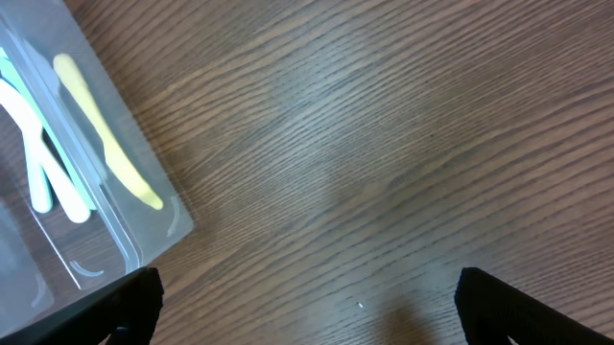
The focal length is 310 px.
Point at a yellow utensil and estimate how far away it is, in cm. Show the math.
Pixel: (122, 168)
Endpoints: (55, 57), (148, 205)
Apparent span = √((148 - 55)² + (205 - 57)²) = 175 px
Physical span ≈ 17.1 cm
Distance = focal length · physical span / apparent span = 310 · 17.1 / 175 = 30.3 cm
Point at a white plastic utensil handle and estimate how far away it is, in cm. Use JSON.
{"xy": [13, 102], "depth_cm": 30.7}
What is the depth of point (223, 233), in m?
0.294
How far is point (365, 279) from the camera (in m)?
0.274
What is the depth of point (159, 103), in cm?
29.1
